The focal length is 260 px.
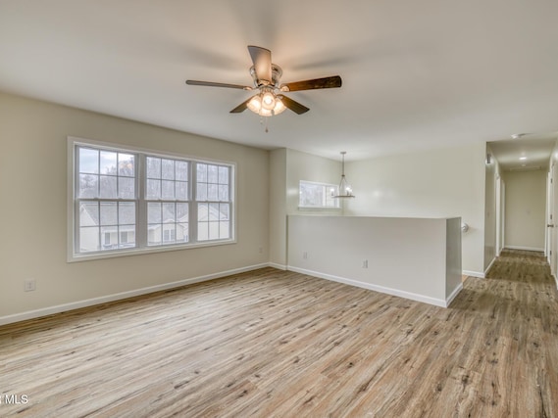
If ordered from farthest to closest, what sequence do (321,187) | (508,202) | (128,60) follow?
(508,202) → (321,187) → (128,60)

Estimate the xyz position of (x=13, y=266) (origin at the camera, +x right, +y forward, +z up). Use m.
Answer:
(-3.02, 3.09, -0.66)

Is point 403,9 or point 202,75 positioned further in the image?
point 202,75

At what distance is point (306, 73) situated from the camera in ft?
7.92

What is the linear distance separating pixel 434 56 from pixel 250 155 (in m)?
3.83

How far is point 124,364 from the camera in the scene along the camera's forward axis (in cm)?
228

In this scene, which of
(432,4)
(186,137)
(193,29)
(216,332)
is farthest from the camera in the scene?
(186,137)

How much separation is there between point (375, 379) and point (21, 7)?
3567mm

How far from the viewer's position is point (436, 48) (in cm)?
197

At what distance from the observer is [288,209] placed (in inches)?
214

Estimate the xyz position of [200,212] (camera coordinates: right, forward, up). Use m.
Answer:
(-1.41, 4.75, -0.07)

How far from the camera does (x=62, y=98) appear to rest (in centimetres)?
313

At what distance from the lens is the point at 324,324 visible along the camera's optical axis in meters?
2.95

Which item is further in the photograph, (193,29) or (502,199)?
(502,199)

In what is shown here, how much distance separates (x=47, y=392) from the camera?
1960 mm

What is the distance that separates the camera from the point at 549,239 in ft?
18.9

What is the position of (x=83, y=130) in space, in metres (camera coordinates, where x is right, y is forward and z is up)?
(-2.54, 3.50, 1.03)

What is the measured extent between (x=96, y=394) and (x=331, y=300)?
8.96 feet

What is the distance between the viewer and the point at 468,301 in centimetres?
359

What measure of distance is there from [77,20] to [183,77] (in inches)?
34.0

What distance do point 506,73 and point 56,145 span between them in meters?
4.96

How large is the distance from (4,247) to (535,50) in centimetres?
544

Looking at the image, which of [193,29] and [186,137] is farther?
[186,137]
